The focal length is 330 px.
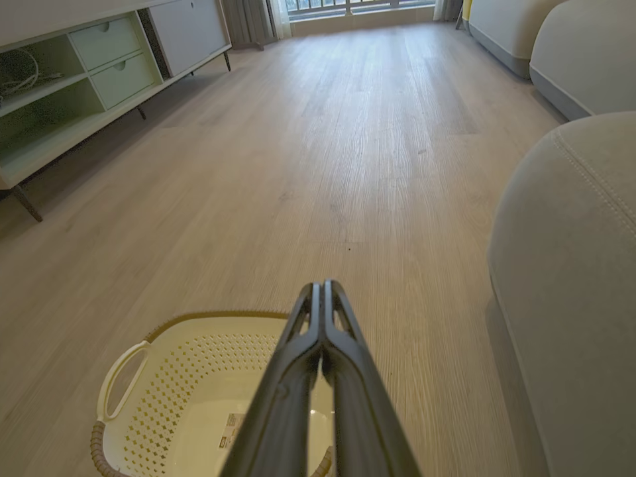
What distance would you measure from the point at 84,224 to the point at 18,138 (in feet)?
2.027

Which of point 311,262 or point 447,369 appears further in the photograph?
point 311,262

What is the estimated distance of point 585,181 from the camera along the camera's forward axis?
329 mm

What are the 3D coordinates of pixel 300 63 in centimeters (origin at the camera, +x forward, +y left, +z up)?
(246.4, 13.2, 132.7)

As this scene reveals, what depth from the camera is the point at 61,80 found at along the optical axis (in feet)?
3.968

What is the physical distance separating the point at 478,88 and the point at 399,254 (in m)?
1.222

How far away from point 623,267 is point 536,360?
16.3 cm

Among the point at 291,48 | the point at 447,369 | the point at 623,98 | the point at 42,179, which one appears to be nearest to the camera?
the point at 447,369

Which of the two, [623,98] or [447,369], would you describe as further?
[623,98]

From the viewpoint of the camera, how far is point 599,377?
262 millimetres

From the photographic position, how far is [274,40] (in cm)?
333.6

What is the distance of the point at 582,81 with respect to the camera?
98.7 centimetres

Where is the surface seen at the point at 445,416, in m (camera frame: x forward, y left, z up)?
(0.490, -0.193, -0.269)

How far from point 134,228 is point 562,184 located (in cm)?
107.0

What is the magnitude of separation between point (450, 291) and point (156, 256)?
0.751 m

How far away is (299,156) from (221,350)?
0.886m

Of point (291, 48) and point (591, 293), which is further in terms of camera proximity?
point (291, 48)

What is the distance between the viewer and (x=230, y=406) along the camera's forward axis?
0.536m

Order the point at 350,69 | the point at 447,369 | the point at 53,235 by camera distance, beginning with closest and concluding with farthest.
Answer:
the point at 447,369
the point at 53,235
the point at 350,69

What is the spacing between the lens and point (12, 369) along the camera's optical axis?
67.3 centimetres

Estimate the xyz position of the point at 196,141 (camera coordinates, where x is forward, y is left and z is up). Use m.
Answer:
(1.513, 0.562, 0.449)

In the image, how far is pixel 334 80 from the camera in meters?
1.970

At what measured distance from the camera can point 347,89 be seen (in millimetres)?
1793
